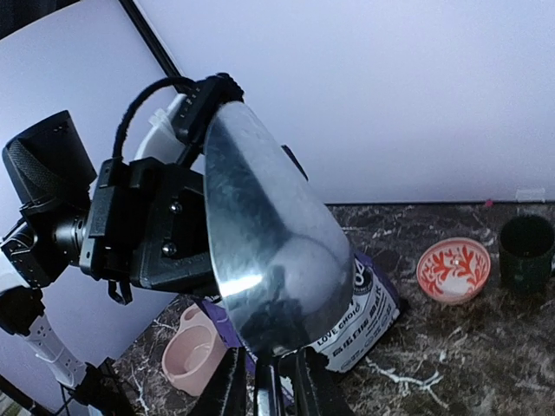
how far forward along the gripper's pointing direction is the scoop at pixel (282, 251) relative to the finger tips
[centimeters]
1.5 cm
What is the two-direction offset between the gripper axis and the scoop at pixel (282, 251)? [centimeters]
0.4 cm to the right, 3.5 cm up
